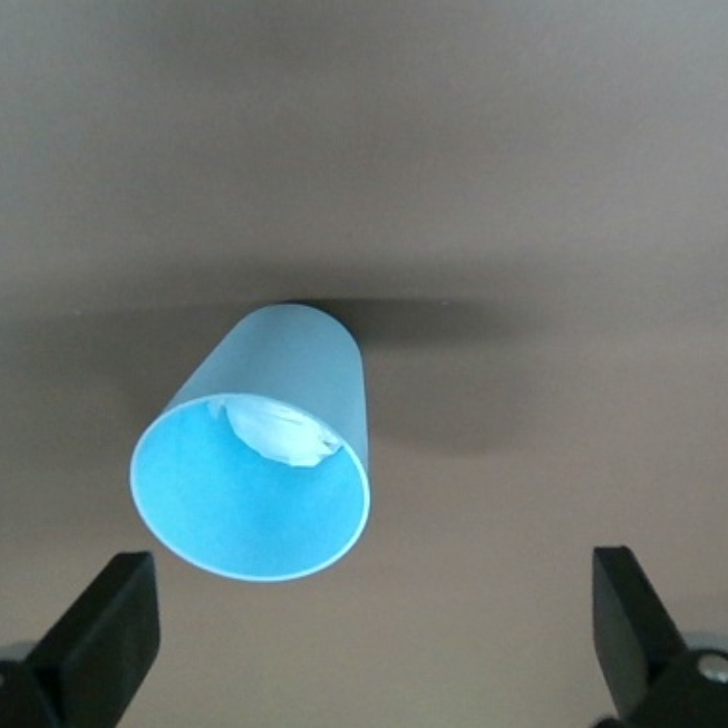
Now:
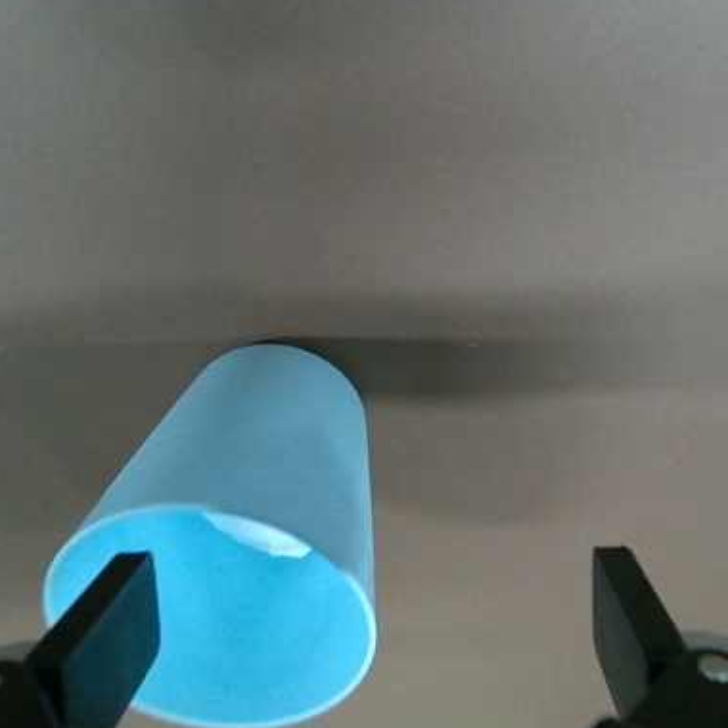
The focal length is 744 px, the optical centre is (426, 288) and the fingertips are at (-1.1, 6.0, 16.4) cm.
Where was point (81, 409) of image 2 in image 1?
[137, 360]
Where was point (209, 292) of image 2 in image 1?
[239, 263]
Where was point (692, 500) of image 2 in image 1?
[636, 427]
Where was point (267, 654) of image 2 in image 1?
[285, 532]
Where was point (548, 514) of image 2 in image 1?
[517, 441]
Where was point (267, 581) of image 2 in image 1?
[286, 483]
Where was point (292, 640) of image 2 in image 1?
[305, 522]
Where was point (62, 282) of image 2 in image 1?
[125, 258]
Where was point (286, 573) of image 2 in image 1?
[301, 478]
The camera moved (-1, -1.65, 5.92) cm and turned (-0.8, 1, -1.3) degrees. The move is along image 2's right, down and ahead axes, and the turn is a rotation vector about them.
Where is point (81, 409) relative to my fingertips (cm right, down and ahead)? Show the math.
In image 1: (137, 360)
Lens distortion: small
With the camera's turn undone = (137, 360) rotated by (0.8, -1, 1.3) degrees = (121, 343)
Shift in y = 343 - 409 = -66 px
Pixels from centre = 343 - 288 = 55 px
Depth = (focal length * move down - pixels from centre * move ahead) / shift = (744 * (-1.65) - 55 * 5.92) / (-66) = (-1227.6 - 325.6) / (-66) = -1553.2 / (-66) = 23.5 cm
Right of the camera = (x - centre x) * depth / focal length = (81 - 426) * 23.5 / 744 = -10.9 cm
Down from the camera = (y - centre y) * depth / focal length = (409 - 288) * 23.5 / 744 = 3.8 cm
Offset = (right, down, depth) - fingertips = (-10.9, 3.8, 23.5) - (-1.1, 6.0, 16.4) = (-9.8, -2.2, 7.1) cm
Between the fingers? no
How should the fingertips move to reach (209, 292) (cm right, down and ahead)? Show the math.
In image 1: (239, 263)
Lens distortion: small
With the camera's turn undone = (239, 263) rotated by (0.8, -1, 1.3) degrees = (226, 248)
Shift in y = 248 - 292 = -44 px
Pixels from centre = 248 - 288 = -40 px
Depth = (focal length * move down - pixels from centre * move ahead) / shift = (744 * (-1.65) - (-40) * 5.92) / (-44) = (-1227.6 - (-236.8)) / (-44) = -990.8 / (-44) = 22.5 cm
Right of the camera = (x - centre x) * depth / focal length = (209 - 426) * 22.5 / 744 = -6.6 cm
Down from the camera = (y - centre y) * depth / focal length = (292 - 288) * 22.5 / 744 = 0.1 cm
Offset = (right, down, depth) - fingertips = (-6.6, 0.1, 22.5) - (-1.1, 6.0, 16.4) = (-5.5, -5.9, 6.1) cm
Between the fingers? no
